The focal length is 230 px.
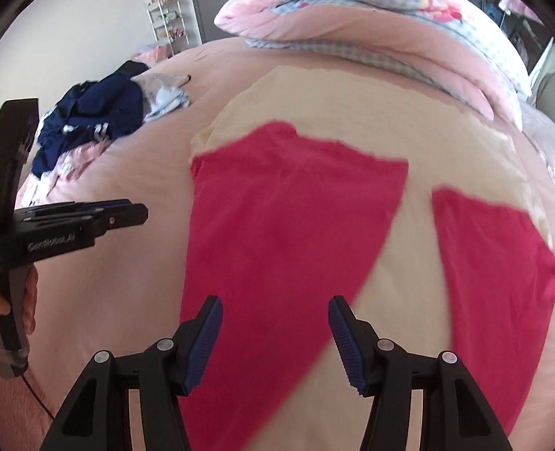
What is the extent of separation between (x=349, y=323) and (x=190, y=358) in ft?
0.18

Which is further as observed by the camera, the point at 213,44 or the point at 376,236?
the point at 213,44

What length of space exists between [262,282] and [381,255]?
89mm

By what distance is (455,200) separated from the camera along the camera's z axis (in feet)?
0.60

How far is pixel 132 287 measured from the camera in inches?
6.16

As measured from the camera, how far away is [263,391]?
110 mm

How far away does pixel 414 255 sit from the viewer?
15.6 cm

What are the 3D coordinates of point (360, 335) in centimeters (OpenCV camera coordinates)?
(2.9, 3.7, 6.8)

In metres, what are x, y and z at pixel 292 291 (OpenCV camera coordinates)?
(0.010, 0.042, 0.143)

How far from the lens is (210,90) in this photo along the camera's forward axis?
1.280 feet

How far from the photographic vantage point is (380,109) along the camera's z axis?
0.977 feet

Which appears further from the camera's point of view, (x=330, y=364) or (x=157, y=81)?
(x=157, y=81)

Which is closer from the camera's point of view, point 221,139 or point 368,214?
point 368,214

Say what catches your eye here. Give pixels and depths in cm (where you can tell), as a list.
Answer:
- magenta garment [278, 212]: 17.6 cm
- cream cloth [352, 108]: 29.7 cm
- folded pink quilt [371, 30]

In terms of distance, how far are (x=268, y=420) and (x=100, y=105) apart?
475 millimetres

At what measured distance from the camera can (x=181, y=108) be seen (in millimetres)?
351

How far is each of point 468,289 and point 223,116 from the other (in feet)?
1.17

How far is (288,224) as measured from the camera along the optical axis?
0.558 ft
